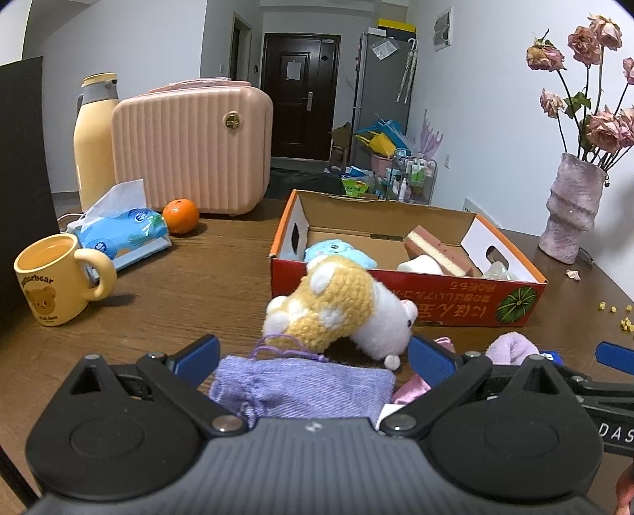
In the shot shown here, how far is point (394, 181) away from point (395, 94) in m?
1.146

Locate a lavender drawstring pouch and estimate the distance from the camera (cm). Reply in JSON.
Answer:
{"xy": [300, 386], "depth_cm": 18.6}

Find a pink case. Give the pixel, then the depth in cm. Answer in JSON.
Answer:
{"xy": [190, 146], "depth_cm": 44.4}

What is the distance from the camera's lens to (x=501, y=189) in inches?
43.89

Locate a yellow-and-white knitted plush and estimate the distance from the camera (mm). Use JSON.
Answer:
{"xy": [340, 313], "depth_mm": 218}

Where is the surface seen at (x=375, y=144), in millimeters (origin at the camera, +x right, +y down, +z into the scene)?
(552, -1098, 2518)

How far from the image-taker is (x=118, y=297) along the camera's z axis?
305 millimetres

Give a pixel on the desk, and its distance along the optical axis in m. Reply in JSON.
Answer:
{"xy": [190, 285], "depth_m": 0.344}

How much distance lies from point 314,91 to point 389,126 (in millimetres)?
2376

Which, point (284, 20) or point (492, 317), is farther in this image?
point (284, 20)

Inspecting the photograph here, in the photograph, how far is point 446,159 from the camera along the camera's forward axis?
1.743 meters

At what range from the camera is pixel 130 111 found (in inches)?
15.82

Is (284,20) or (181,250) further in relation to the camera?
(284,20)

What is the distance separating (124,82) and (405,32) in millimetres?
2861

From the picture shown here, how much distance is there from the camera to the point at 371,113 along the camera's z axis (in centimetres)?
266.0

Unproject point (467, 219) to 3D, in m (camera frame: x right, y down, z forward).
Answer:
(0.272, -0.081, 0.475)

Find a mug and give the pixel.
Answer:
(56,277)

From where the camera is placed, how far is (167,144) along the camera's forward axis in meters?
0.440

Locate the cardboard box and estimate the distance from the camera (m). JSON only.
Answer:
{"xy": [436, 304], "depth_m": 0.294}

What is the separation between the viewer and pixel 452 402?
66 millimetres

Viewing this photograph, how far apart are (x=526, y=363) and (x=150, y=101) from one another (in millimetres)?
573

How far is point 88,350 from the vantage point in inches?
8.98

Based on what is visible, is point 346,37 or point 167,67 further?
point 346,37
